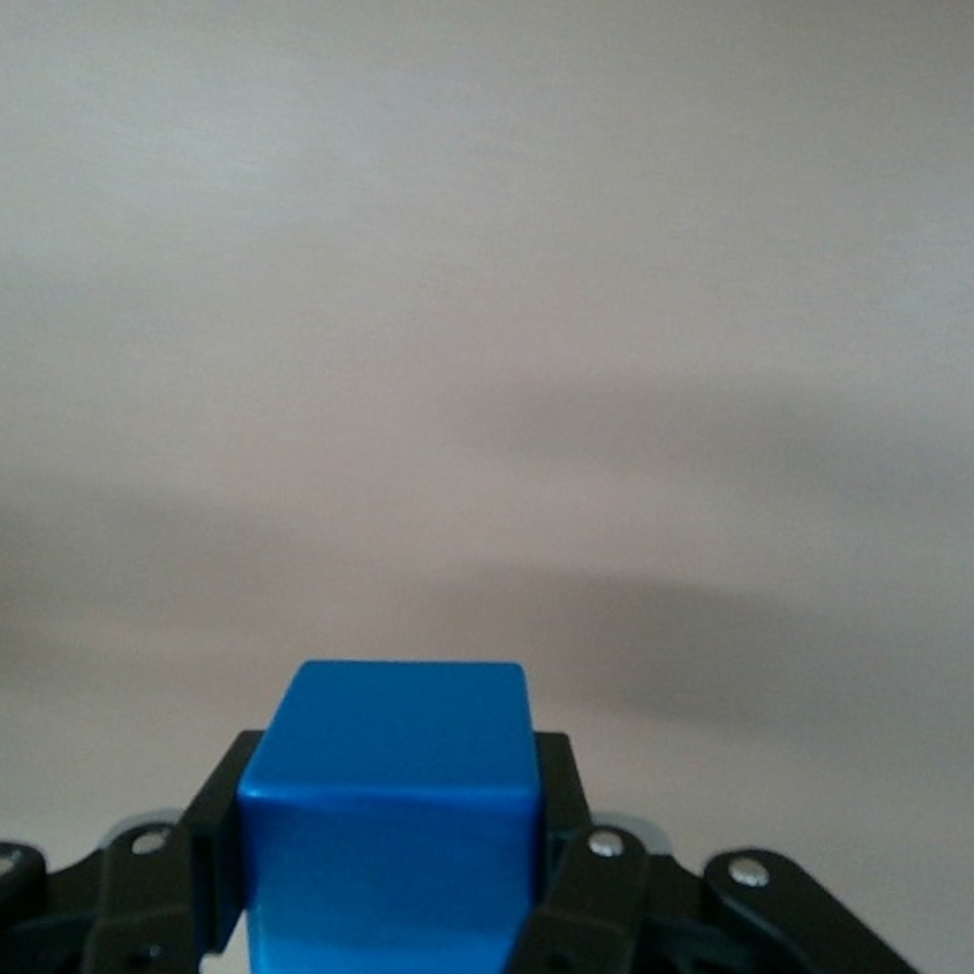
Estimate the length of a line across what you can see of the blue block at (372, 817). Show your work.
True size ≈ 4.8 cm
Endpoints: (242, 817), (538, 817)
Size in the image = 538 − 242 = 296 px
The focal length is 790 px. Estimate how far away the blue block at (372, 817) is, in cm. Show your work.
Depth = focal length × true size / size in the image = 790 × 4.8 / 296 = 12.8 cm
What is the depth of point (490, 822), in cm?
12.7
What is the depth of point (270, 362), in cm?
30.5
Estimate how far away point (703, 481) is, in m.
0.30
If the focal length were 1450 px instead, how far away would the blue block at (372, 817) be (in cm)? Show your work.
Depth = focal length × true size / size in the image = 1450 × 4.8 / 296 = 23.5 cm
